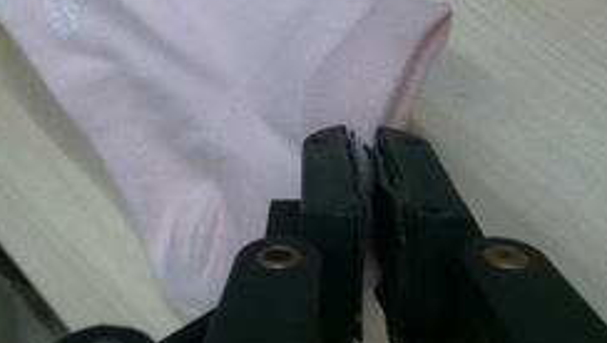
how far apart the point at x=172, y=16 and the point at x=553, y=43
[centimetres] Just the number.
10.3
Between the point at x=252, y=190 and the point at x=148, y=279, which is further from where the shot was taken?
point at x=148, y=279
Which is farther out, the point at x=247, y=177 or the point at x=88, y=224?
point at x=88, y=224
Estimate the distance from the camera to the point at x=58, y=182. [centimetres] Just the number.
15.5
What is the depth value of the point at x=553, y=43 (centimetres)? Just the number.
14.3
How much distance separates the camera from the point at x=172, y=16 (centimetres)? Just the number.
14.2
